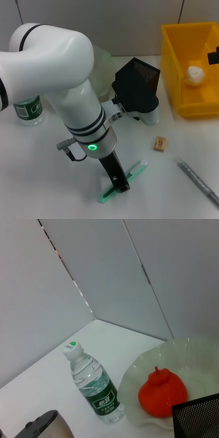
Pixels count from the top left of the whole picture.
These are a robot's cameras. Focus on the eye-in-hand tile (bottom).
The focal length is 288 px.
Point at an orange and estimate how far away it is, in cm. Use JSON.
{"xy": [162, 392], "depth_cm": 49.6}
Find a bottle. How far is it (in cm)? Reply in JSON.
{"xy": [93, 382], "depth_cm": 51.3}
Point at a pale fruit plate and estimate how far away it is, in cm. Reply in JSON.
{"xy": [213, 357], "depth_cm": 53.3}
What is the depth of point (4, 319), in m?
0.842
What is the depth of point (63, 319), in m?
0.942
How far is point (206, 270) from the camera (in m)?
0.457
